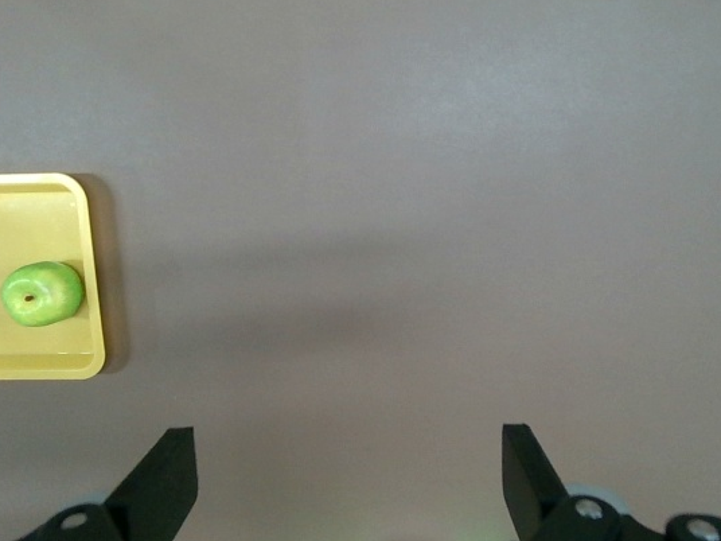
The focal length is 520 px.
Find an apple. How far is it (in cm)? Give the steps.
Pixel: (43, 294)
Edge pixels: (33, 264), (52, 323)
Size in pixels = sqrt((52 - 33)^2 + (323 - 264)^2) = 62 px
Real size ≈ 7.5 cm
Distance from the camera = focal length * real size / size in pixels = 520 * 7.5 / 62 = 62.9 cm
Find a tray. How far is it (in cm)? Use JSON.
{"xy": [18, 357], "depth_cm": 69.7}
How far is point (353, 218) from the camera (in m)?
0.644
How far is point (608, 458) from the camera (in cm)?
67.5
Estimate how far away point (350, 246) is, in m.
0.650
